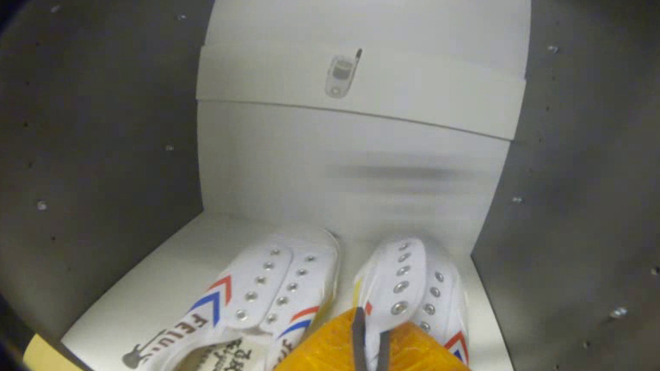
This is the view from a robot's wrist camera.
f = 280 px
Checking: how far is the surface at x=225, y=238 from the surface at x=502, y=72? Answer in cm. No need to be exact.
34
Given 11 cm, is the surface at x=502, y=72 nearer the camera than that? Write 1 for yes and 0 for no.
0
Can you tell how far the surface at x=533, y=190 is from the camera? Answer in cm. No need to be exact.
18
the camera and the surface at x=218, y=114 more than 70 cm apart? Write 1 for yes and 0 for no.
0
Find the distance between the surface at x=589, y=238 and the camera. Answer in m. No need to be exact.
0.10
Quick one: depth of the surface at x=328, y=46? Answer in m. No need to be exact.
0.24
